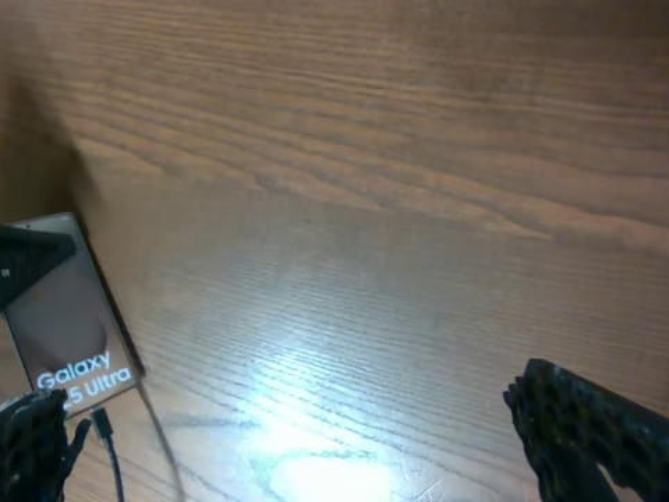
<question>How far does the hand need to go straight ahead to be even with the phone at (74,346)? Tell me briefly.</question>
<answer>About 23.2 cm.</answer>
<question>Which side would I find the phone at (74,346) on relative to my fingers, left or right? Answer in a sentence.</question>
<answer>The answer is left.</answer>
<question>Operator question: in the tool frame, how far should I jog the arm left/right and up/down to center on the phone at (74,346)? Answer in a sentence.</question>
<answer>The gripper should go 16.6 cm to the left and 15.6 cm down.</answer>
